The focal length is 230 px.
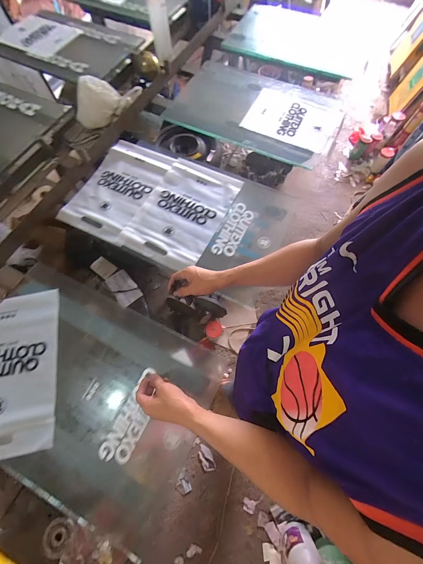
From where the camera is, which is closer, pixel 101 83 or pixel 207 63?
pixel 101 83

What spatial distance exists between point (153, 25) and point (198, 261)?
4.283 ft

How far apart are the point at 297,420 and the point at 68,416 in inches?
20.14

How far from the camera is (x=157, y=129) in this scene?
1359mm

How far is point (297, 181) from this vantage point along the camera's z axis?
1778mm

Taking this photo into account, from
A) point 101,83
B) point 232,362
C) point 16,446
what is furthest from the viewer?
point 232,362

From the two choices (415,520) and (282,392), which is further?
(282,392)

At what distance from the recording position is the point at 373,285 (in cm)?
22.6

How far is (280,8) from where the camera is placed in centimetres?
158.8

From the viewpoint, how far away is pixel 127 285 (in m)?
1.327

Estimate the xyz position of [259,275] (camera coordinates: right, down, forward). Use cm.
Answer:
(10.4, -1.4, 50.4)

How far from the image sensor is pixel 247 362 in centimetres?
53.5

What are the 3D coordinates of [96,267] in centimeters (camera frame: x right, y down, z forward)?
(-68.1, -8.6, 135.4)

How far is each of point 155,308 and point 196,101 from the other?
1.121 metres

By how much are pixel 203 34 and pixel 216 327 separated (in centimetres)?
142.5

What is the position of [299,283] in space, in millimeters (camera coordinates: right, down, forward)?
(136, 2, 353)

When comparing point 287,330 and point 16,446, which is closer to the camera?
point 287,330

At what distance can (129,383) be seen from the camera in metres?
0.548

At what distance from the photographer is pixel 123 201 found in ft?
2.371

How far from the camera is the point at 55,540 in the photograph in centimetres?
85.3

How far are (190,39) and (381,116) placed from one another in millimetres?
1939

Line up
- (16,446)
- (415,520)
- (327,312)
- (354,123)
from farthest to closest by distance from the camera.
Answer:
(354,123), (16,446), (327,312), (415,520)

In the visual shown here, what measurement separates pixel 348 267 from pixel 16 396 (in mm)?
721
